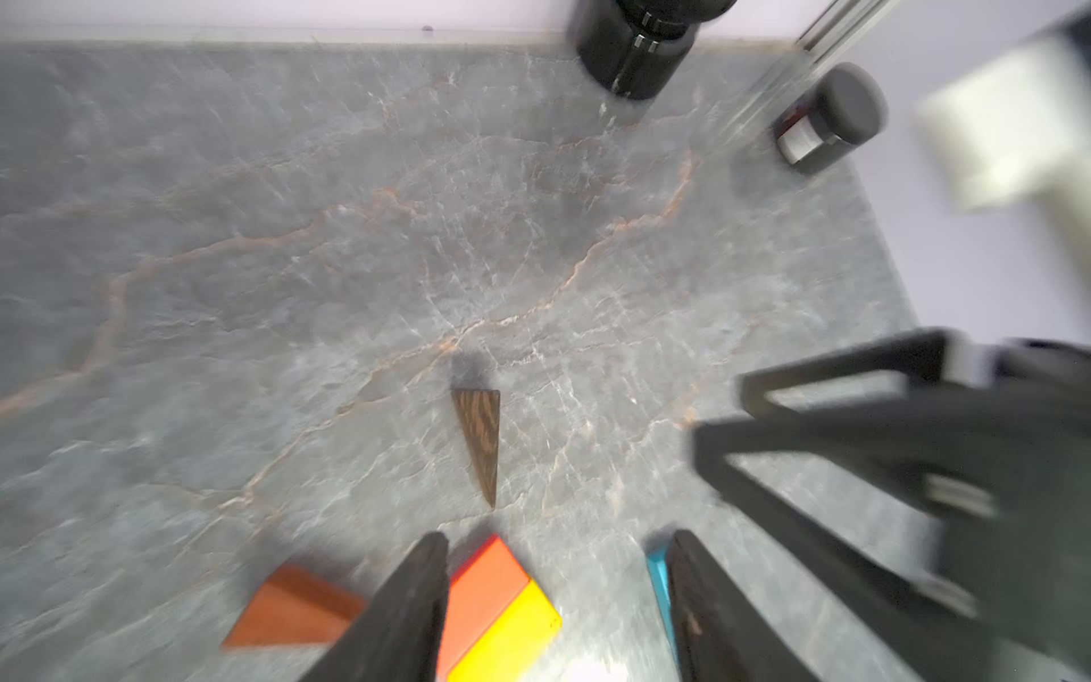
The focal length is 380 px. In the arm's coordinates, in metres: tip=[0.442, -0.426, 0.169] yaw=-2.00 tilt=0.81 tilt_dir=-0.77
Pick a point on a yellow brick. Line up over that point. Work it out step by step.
Yellow brick: at (509, 647)
Spot straight below the gripper: (468, 494)
Gap right in the picture: about 0.023 m
Gap up in the picture: about -0.073 m
Picture right, in the arm's axes = (cos(yaw), sin(yaw)) = (cos(-2.00), sin(-2.00)) = (-0.416, -0.909)
Picture up, in the arm's axes = (-sin(yaw), cos(yaw)) = (0.909, -0.416)
Move = gap right * picture right + gap up * picture up = 0.023 * (-0.416, -0.909) + (-0.073) * (0.909, -0.416) = (-0.076, 0.009) m
New position = tip + move = (0.442, -0.426) + (-0.076, 0.009) = (0.366, -0.417) m
Distance to move = sqrt((-0.076)^2 + 0.009^2) = 0.077 m
Lined up before moving (within 0.02 m)? 0.077 >= 0.02, so no
